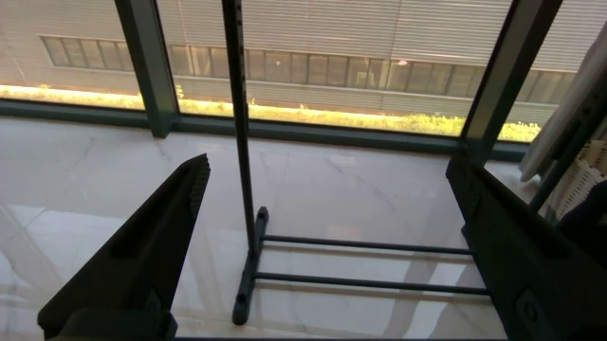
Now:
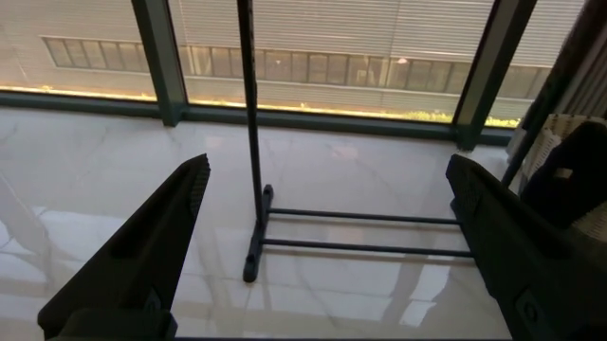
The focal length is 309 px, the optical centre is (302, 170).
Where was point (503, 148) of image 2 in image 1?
[516, 164]
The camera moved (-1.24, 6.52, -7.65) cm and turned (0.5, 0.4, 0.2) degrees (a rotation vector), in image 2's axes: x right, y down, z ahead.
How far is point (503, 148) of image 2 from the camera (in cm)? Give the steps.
Same point in image 1: (516, 164)
Lens distortion: small
Corrected for the turn = (516, 164) rotated by (-0.5, -0.4, -0.2) degrees = (513, 166)
Disparity in y = 166 - 148 = 18 px
Pixels from centre = 166 - 170 = -4 px
Depth = (focal length * move down - pixels from centre * move ahead) / disparity = (309 * 6.52 - (-4) * (-7.65)) / 18 = (2014.68 - 30.6) / 18 = 1984.08 / 18 = 110.2 cm
